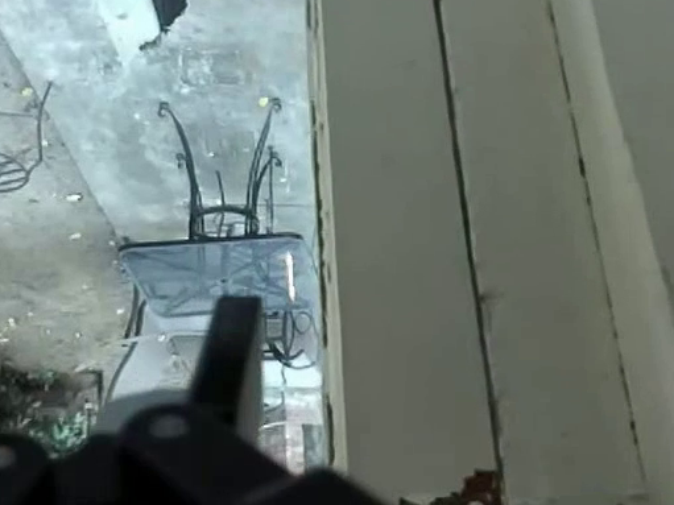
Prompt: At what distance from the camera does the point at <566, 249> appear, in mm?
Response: 337 millimeters

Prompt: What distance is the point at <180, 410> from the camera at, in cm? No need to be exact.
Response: 12 centimeters

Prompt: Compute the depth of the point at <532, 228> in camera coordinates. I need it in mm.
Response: 341 millimeters

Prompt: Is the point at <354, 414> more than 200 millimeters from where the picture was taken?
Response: yes

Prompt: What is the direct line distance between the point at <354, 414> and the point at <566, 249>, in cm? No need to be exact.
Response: 9 centimeters

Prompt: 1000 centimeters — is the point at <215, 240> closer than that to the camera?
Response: yes

